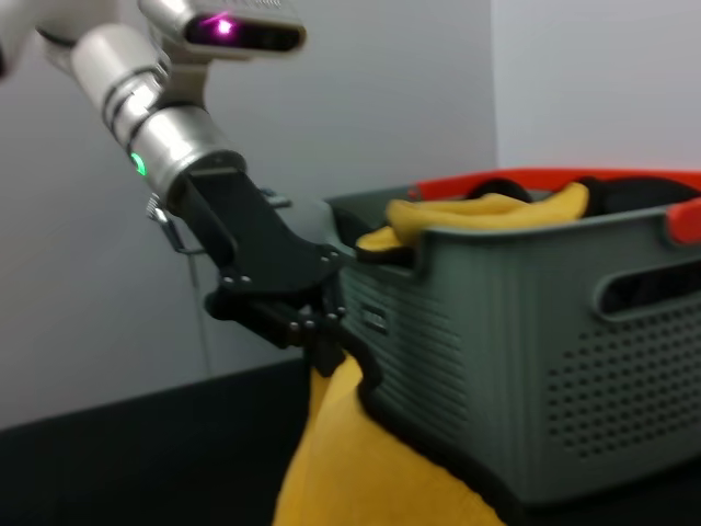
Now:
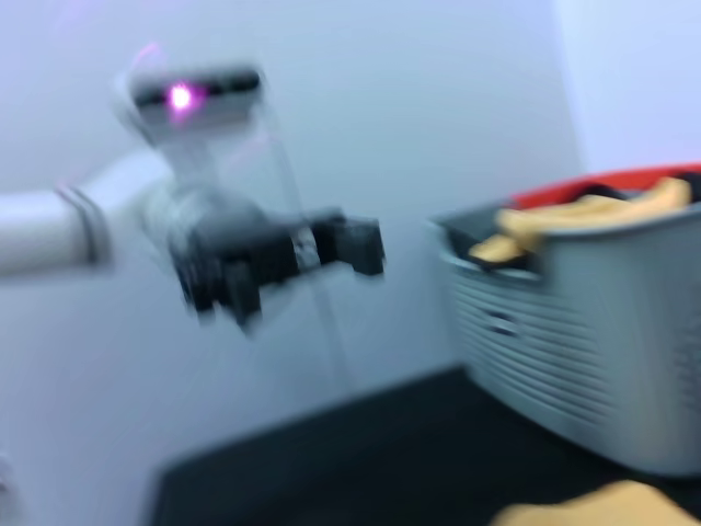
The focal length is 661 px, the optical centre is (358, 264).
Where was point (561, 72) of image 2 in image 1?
[486, 61]
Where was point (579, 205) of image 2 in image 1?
[476, 202]
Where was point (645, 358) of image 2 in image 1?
[510, 380]
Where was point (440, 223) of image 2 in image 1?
[332, 203]
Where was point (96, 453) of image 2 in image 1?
out of view
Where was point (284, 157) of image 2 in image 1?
hidden
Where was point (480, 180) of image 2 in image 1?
[386, 160]
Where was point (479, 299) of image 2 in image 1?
[356, 289]
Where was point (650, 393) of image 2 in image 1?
[509, 417]
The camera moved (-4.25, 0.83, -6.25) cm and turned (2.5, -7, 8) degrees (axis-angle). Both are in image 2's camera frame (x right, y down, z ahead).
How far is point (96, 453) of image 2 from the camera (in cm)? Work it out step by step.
Same point in image 1: out of view, so can't triangulate
Estimated depth ≈ 77.6 cm
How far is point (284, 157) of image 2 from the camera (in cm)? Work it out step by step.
Same point in image 1: hidden, so can't triangulate
Estimated depth ≈ 81.9 cm
